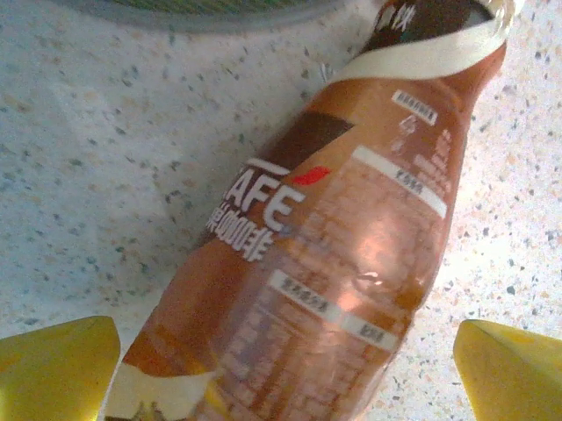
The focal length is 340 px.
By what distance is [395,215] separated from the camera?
0.069 m

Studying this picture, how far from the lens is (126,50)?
0.106m

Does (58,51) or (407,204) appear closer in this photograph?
(407,204)

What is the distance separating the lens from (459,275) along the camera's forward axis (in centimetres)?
13.5

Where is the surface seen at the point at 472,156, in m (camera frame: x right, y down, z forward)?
(0.072, -0.020, 0.128)

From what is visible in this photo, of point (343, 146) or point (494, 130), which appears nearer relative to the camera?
point (343, 146)

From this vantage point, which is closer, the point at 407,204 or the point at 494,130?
the point at 407,204

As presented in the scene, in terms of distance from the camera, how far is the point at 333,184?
0.068 m

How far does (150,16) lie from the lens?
105mm

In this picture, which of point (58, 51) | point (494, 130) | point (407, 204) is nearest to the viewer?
point (407, 204)

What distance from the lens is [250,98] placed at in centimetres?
11.4

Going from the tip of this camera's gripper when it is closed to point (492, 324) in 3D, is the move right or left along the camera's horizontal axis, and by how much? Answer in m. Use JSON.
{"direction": "right", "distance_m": 0.051}

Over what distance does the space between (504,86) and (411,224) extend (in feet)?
0.307

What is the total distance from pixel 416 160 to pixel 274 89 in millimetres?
61

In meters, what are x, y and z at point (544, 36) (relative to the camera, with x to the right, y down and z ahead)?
(0.098, -0.064, 0.125)

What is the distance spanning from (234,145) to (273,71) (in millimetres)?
28

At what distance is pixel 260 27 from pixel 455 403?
165mm

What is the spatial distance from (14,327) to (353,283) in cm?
11.6

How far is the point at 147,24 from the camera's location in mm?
106

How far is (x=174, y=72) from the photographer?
0.109m

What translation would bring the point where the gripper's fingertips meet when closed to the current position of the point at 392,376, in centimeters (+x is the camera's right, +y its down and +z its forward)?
(4.4, 3.3, 4.4)

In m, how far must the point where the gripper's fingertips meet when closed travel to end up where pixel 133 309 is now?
0.058

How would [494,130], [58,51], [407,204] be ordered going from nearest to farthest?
[407,204], [58,51], [494,130]

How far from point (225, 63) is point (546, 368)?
0.114m

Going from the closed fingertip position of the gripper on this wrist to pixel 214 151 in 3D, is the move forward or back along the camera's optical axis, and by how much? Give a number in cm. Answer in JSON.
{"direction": "forward", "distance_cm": 2.1}

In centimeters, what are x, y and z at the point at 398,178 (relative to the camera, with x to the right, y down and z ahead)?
(2.4, -0.6, 7.0)

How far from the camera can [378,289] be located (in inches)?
2.60
